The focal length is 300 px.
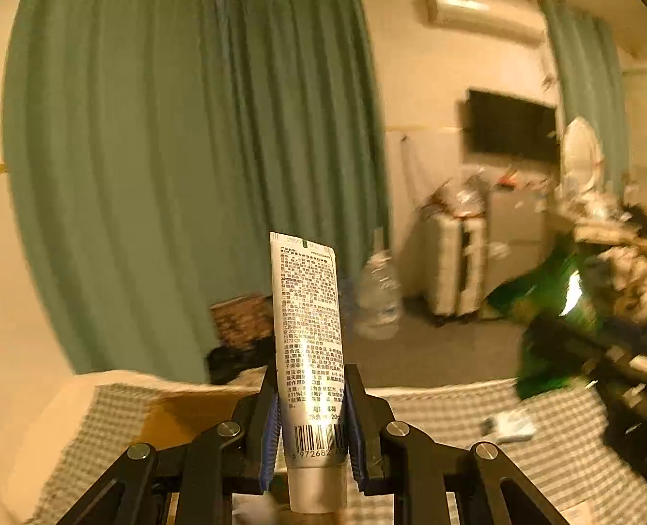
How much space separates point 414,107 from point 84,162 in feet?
5.58

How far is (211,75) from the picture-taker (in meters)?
1.38

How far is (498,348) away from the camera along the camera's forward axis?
1363mm

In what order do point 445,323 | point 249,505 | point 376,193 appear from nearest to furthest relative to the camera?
point 249,505 < point 445,323 < point 376,193

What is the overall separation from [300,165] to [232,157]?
16.92 inches

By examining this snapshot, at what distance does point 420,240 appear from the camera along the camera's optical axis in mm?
1856

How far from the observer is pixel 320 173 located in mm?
1840

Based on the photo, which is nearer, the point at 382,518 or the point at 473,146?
the point at 382,518

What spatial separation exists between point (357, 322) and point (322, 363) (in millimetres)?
1487

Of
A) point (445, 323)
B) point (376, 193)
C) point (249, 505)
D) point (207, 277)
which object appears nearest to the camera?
point (249, 505)

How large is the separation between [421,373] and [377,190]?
111.4cm

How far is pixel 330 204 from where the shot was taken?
1912 mm

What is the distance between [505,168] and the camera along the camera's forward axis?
62.60 inches

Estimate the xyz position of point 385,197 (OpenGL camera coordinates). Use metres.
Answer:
(0.386, 0.408, -1.804)

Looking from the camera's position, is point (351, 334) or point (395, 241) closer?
point (351, 334)

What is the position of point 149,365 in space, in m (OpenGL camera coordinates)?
(-0.605, -0.342, -0.863)

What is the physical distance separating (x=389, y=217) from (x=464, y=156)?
0.64 meters

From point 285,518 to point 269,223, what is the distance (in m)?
1.83

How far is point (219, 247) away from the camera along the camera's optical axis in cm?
154.0

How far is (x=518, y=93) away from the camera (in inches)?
55.38

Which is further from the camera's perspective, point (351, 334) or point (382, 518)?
point (351, 334)

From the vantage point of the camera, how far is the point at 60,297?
58.0cm

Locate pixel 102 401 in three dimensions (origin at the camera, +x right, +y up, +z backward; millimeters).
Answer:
(-445, -265, -427)
